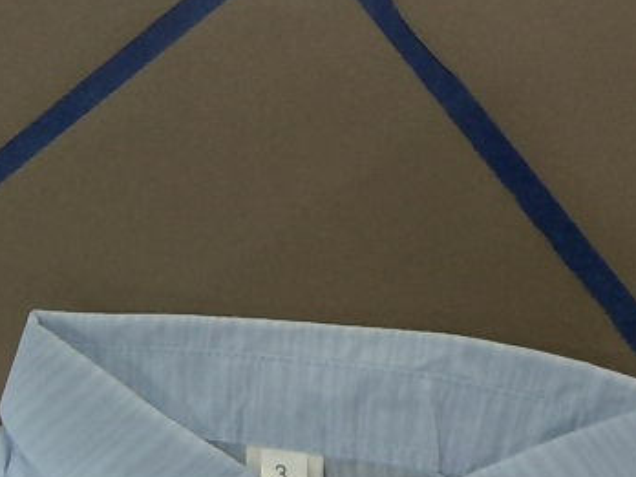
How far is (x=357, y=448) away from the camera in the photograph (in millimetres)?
277

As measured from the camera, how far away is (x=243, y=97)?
0.281 m

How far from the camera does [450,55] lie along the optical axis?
27.4cm

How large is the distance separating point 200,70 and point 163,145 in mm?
28

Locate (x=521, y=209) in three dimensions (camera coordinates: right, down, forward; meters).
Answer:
(0.063, -0.009, 0.273)

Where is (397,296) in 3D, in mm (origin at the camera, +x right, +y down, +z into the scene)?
(25, 19, 278)

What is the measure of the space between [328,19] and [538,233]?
9.6 centimetres

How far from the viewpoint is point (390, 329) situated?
275mm

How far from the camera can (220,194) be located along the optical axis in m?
0.282

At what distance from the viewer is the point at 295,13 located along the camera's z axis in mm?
279

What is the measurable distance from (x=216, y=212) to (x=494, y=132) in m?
0.093

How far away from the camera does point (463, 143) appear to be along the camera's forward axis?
0.901ft

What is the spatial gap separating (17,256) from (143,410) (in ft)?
0.227

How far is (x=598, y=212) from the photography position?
0.271 metres

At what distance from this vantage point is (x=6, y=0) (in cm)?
28.8

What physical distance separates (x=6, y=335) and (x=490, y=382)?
162 mm

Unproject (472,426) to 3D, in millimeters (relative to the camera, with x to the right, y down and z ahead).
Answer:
(47, 57, 271)

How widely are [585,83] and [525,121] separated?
21mm
